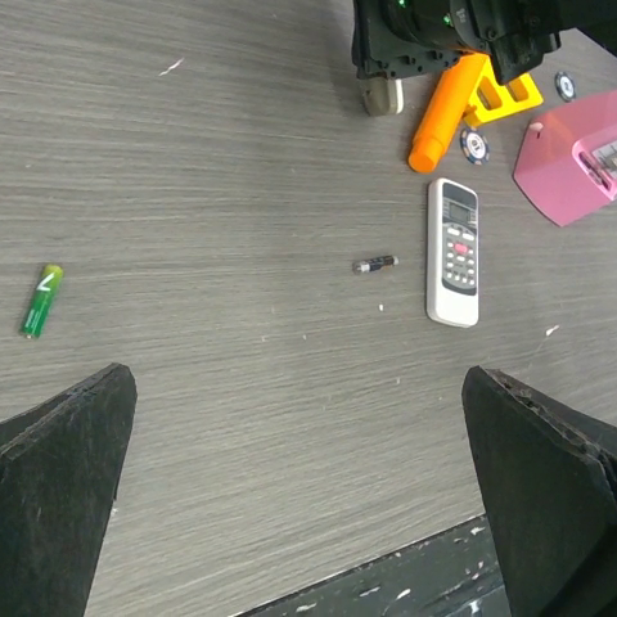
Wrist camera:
The image puts the green battery at a depth of 0.318 m.
The overall length of the white remote works out to 0.135 m.
The distance of the poker chip at (476, 147) from the green battery at (52, 273) is about 0.425 m.
